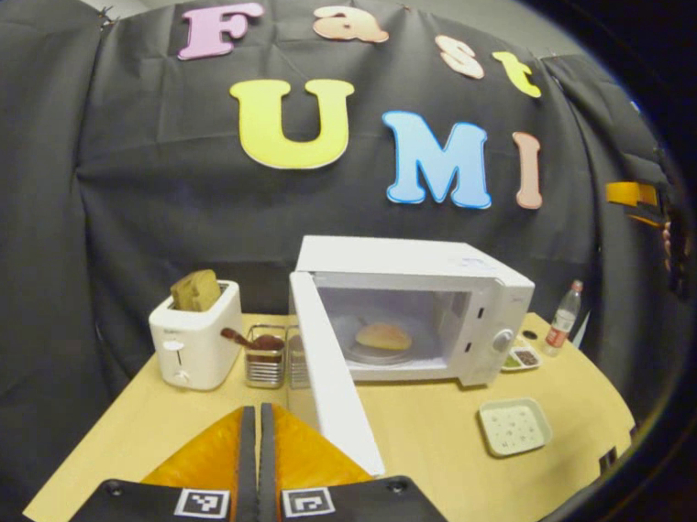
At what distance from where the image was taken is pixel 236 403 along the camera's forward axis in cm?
45.2

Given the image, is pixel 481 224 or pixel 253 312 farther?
pixel 481 224

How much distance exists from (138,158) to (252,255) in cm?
46.7

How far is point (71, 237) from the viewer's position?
1.761 ft

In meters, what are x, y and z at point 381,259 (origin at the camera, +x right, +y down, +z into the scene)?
(0.064, -0.003, 0.554)

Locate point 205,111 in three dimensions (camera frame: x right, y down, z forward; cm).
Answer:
(-35.7, -49.5, 65.5)

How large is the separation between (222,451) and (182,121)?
0.872 m

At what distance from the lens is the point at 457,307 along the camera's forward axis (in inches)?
22.73

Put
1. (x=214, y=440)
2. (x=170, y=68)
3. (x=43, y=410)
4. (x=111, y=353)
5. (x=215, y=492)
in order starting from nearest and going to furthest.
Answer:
(x=215, y=492) → (x=214, y=440) → (x=43, y=410) → (x=170, y=68) → (x=111, y=353)

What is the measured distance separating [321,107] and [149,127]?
0.500 metres

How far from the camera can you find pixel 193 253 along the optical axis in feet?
2.401

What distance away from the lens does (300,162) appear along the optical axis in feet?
2.484

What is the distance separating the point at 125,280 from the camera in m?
0.669

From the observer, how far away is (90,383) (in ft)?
1.897

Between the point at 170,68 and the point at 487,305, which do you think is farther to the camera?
the point at 170,68

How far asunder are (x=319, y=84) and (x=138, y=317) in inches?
39.14

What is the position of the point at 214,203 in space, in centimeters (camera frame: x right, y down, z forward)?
(-35.4, -18.4, 71.9)

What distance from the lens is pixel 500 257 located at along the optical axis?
3.182ft

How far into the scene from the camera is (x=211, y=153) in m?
0.683

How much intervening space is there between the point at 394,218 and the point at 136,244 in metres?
0.772

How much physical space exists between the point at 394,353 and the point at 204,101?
2.967 ft

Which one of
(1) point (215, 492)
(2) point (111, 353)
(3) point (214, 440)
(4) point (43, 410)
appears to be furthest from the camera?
(2) point (111, 353)

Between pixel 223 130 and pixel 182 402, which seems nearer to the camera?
pixel 182 402
